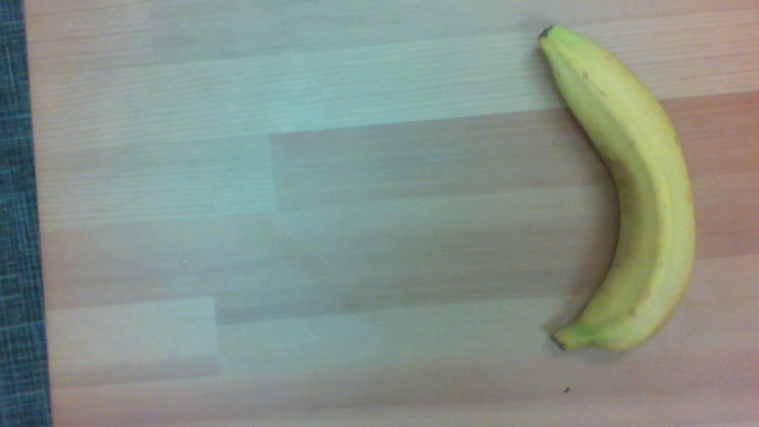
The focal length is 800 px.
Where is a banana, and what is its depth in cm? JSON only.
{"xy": [631, 200], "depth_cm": 41.1}
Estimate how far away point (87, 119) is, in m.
0.45
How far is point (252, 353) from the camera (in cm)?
43.8
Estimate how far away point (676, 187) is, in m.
0.40
